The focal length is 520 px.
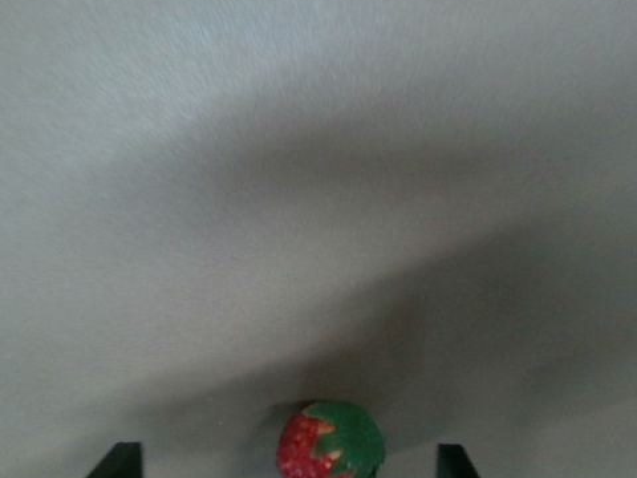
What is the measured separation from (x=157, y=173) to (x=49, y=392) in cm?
8.3

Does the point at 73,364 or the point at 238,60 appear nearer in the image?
the point at 238,60

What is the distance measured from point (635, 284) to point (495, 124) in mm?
66

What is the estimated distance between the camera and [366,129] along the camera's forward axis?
5.69 inches

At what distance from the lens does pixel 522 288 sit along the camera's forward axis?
0.155m

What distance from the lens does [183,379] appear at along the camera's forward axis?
16.4 cm

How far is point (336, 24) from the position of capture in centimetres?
13.8

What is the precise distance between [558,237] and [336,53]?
83mm

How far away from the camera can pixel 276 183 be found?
0.149 meters

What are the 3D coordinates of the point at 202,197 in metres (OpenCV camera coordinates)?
(-0.034, -0.012, 0.150)

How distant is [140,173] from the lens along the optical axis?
14.9 centimetres

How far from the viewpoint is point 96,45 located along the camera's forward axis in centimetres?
14.1

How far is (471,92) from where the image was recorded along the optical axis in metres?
0.142

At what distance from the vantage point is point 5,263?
15.6 cm

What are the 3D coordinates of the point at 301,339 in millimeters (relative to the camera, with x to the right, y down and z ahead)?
(-5, 31, 160)

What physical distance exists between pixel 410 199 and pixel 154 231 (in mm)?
76

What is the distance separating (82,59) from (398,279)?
0.355 feet

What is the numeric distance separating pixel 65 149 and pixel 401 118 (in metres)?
0.096

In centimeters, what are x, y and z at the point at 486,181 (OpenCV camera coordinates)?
(4.8, -1.6, 14.7)
